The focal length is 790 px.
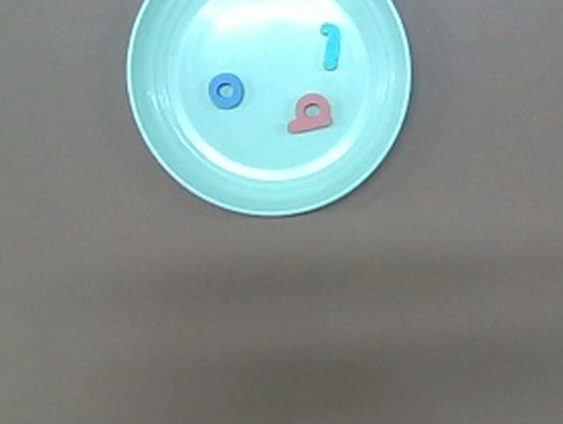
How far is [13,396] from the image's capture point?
63.2cm

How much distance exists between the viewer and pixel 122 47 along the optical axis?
1.894 ft

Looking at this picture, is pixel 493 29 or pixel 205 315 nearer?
pixel 493 29

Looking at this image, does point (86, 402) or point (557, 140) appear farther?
point (86, 402)

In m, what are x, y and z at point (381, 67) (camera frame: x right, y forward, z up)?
(0.072, 0.552, 0.102)

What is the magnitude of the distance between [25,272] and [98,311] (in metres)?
0.06

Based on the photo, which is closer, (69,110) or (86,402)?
(69,110)

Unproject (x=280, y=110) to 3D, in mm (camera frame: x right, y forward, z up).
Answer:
(0, 570, 74)

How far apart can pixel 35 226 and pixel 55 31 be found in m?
0.15

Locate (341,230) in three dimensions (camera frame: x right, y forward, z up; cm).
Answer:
(4.5, 58.7, -1.3)

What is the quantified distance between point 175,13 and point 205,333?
0.786ft

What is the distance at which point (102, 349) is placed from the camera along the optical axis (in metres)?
0.62

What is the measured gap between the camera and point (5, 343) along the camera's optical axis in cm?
62.5

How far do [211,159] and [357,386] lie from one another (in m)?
0.21

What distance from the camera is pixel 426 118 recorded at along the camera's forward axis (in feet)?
1.86

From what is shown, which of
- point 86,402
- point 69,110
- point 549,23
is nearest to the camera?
point 549,23

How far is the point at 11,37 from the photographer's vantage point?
1.911 ft

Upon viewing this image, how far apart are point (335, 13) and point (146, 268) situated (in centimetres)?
23.6

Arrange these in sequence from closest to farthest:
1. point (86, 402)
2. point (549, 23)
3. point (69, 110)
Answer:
point (549, 23)
point (69, 110)
point (86, 402)

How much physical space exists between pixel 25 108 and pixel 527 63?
0.37 m

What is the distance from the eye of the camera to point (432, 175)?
0.57 m

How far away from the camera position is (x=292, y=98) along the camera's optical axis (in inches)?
22.37

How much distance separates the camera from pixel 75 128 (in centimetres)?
59.0
